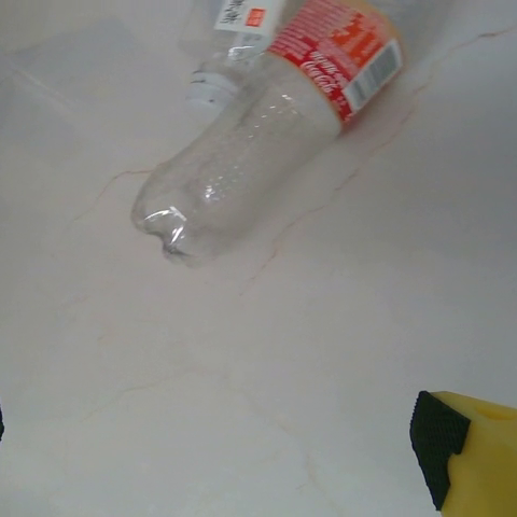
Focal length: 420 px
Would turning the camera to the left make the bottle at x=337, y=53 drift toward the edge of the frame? Yes.
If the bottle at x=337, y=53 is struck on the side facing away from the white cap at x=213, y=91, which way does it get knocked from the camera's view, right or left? Left.
